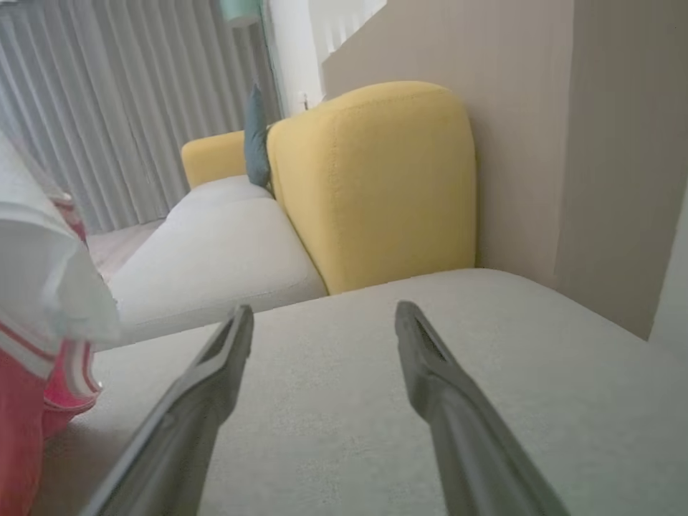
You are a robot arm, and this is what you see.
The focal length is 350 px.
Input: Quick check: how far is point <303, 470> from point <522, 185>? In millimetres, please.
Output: About 570 millimetres apart.
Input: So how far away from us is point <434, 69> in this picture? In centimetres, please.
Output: About 82.2 centimetres.
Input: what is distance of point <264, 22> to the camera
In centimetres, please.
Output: Its depth is about 337.6 centimetres.
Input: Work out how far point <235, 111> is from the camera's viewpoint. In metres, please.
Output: The depth is 3.598 metres.
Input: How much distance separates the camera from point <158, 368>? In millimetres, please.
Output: Approximately 430 millimetres.
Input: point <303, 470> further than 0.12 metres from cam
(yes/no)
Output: Yes
